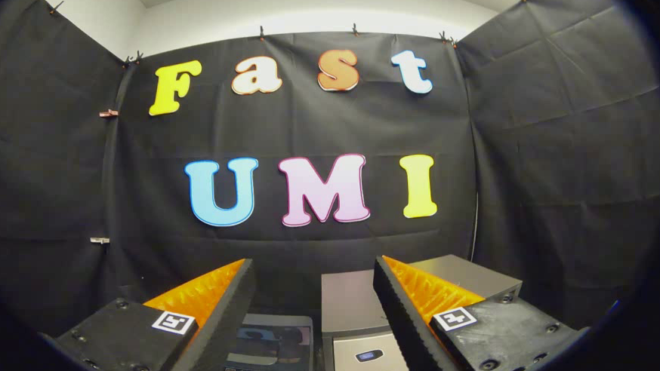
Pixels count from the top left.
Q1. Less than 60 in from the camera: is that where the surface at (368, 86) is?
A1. yes

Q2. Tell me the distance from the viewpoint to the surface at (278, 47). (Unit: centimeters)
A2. roughly 107.1 cm

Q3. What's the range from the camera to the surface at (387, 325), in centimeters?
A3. roughly 35.2 cm

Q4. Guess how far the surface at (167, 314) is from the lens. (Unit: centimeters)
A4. roughly 6.7 cm

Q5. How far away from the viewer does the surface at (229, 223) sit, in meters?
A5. roughly 0.937 m

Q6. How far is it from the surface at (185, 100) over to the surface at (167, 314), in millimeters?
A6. roughly 1229 mm

